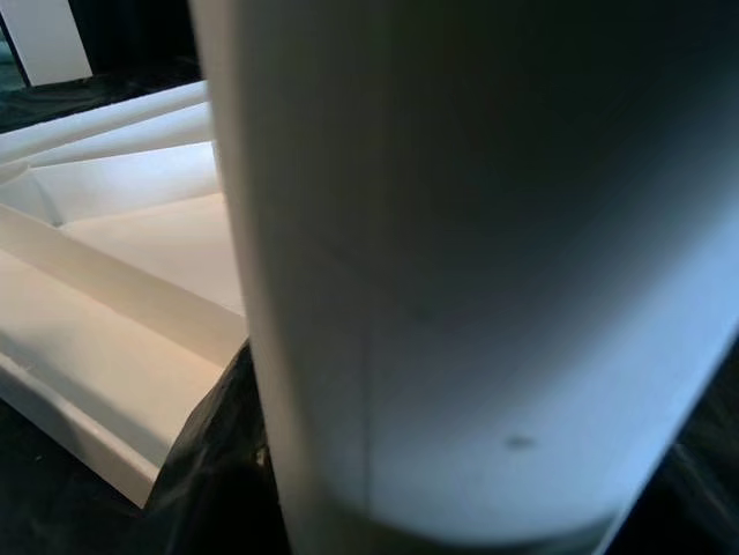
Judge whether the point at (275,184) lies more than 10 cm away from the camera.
no

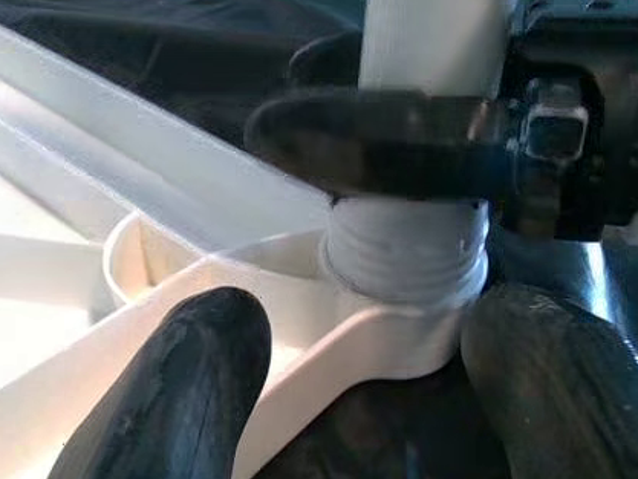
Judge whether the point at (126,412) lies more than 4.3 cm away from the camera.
yes

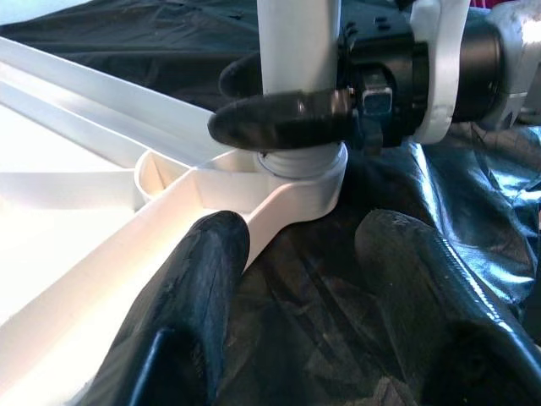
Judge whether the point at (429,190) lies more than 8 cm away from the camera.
yes

